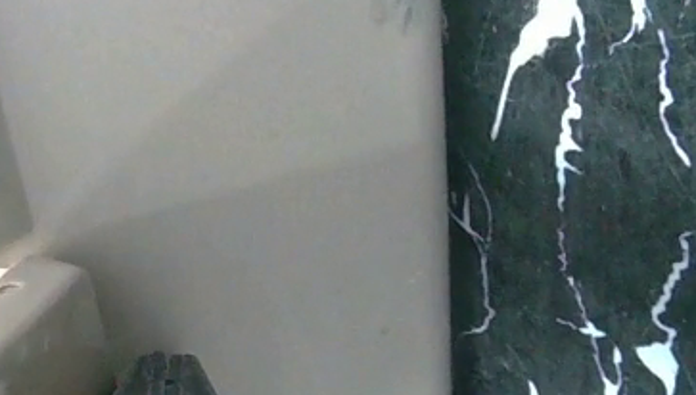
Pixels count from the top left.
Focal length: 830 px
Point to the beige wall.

(225, 77)

